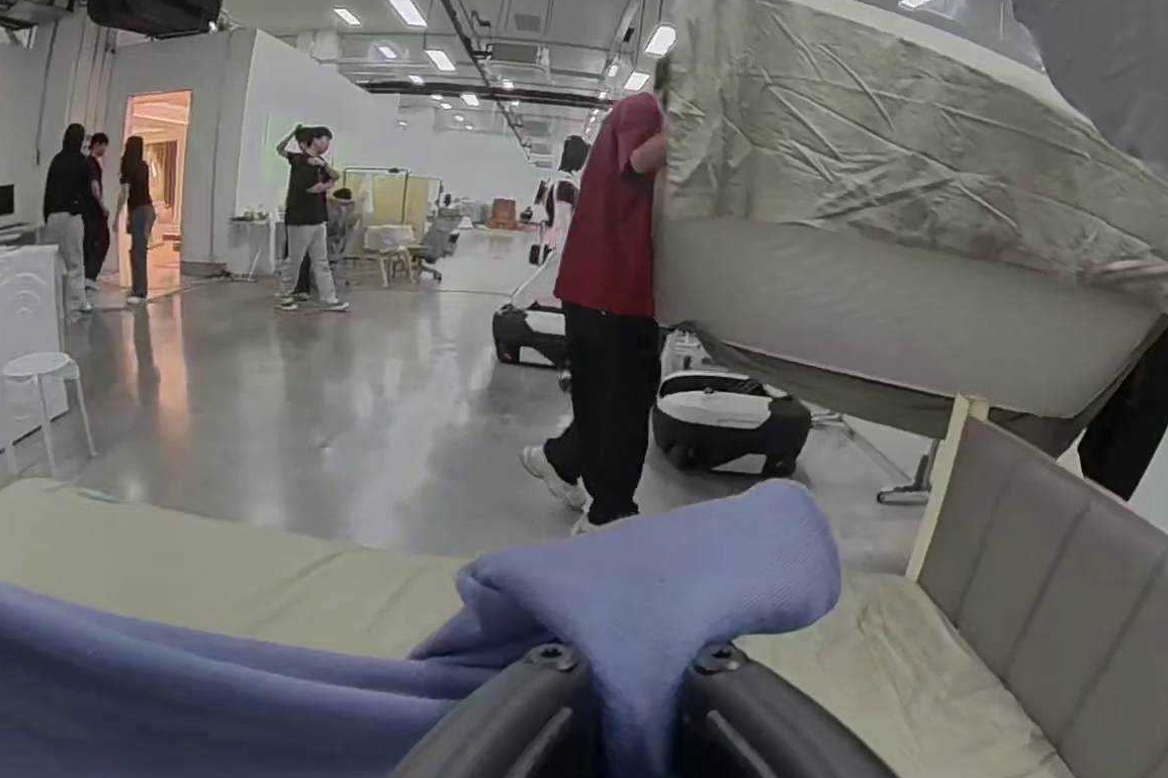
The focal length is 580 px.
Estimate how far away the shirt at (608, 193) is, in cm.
175.4
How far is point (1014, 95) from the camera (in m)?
1.109
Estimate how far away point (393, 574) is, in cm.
88.5
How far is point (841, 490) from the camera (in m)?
2.606
